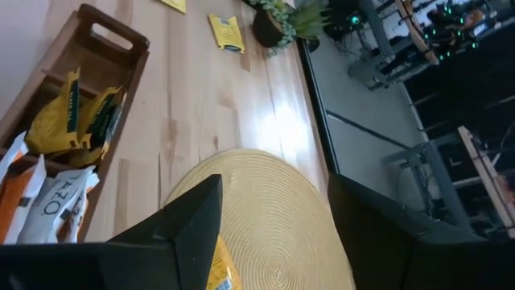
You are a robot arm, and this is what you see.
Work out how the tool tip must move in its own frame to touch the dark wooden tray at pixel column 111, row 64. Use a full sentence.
In the tool frame, the dark wooden tray is offset from the fingertips by 18.4 centimetres left, 3.6 centimetres up and 23.0 centimetres forward.
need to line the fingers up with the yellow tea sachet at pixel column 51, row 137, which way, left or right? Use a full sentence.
Horizontally, the yellow tea sachet at pixel column 51, row 137 is offset from the gripper to the left.
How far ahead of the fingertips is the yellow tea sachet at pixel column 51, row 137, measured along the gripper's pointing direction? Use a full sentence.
To be level with the yellow tea sachet at pixel column 51, row 137, the gripper must still advance 9.2 centimetres.
